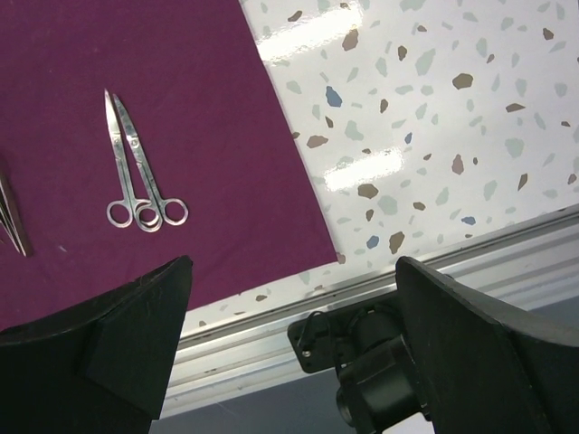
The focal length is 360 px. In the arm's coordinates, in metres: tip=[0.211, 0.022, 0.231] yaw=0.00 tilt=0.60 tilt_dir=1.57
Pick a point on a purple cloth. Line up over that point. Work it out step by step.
Purple cloth: at (179, 61)
Going straight down, the gripper lands at: (296, 180)
Gap right in the image: about -0.107 m
Gap up in the image: about 0.112 m
Image right, in the arm's axes = (cos(yaw), sin(yaw)) = (cos(0.00), sin(0.00)) = (1.000, 0.000)
Image up, in the arm's axes = (-sin(yaw), cos(yaw)) = (0.000, 1.000)
Move = gap right * image right + gap up * image up = -0.107 * (1.000, 0.000) + 0.112 * (0.000, 1.000) = (-0.107, 0.112) m
New position = tip + move = (0.211, 0.022) + (-0.107, 0.112) = (0.104, 0.134) m
Length of the move = sqrt((-0.107)^2 + 0.112^2) = 0.155 m
Lined up before the move (within 0.02 m)? 0.155 >= 0.02, so no
